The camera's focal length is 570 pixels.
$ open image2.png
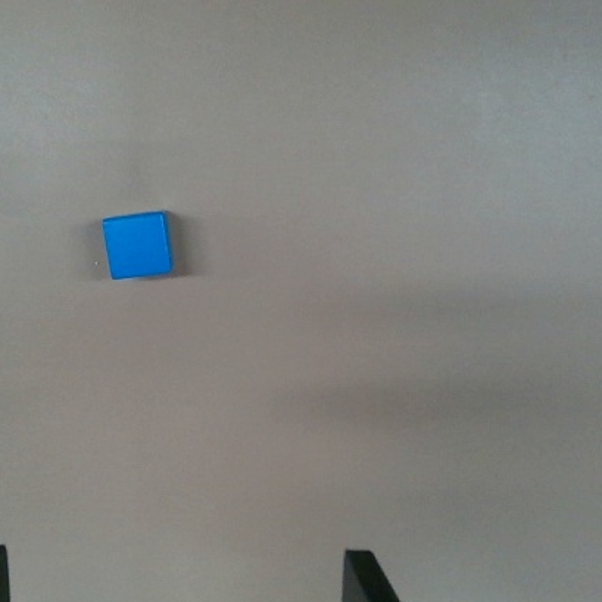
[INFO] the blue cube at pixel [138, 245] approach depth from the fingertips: 12 in
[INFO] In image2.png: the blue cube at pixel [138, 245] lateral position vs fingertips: left 2 in
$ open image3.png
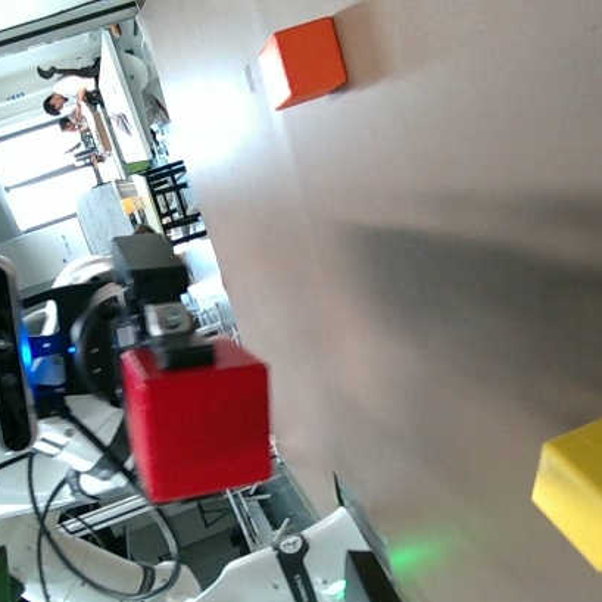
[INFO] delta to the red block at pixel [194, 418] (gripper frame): right 0 in, then up 1 in, then forward 4 in
